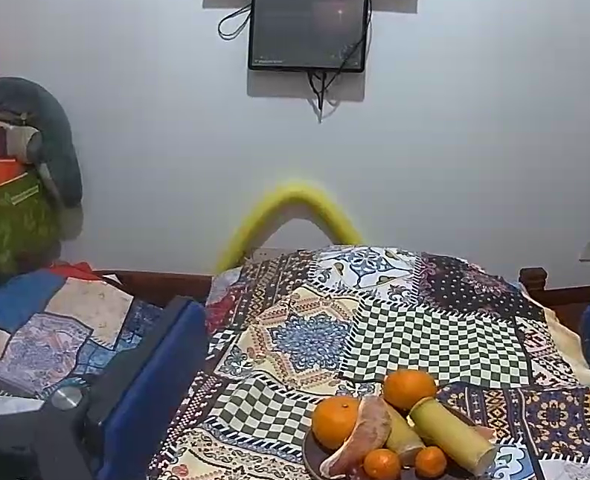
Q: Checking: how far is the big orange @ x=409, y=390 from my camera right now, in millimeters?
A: 496
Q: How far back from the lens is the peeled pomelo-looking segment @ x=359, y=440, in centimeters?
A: 43.2
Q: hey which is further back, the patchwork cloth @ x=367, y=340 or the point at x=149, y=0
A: point at x=149, y=0
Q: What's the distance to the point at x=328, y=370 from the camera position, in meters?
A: 0.626
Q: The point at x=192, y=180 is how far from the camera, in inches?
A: 65.7
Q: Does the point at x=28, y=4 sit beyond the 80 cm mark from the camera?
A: yes
